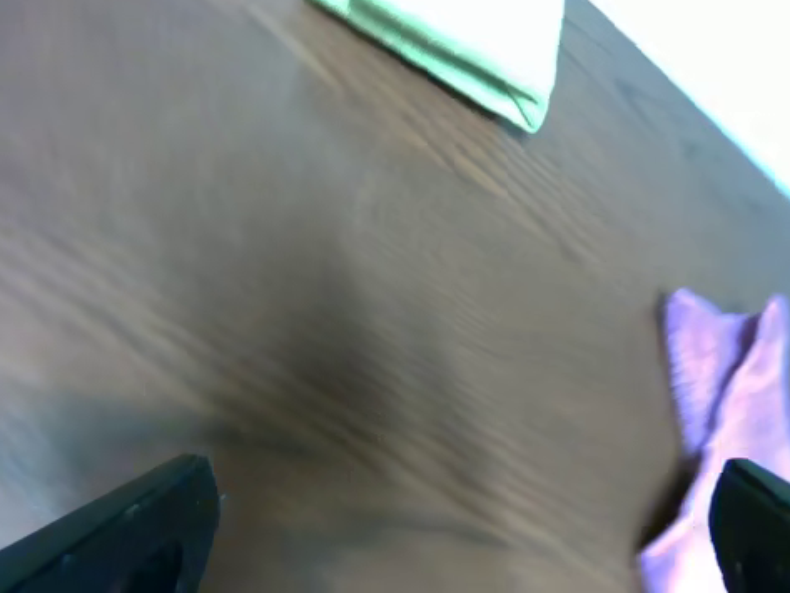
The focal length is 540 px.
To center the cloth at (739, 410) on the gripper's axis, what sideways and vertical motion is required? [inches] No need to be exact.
8 inches right; 7 inches down
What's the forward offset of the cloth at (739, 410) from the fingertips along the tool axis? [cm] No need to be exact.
~23 centimetres
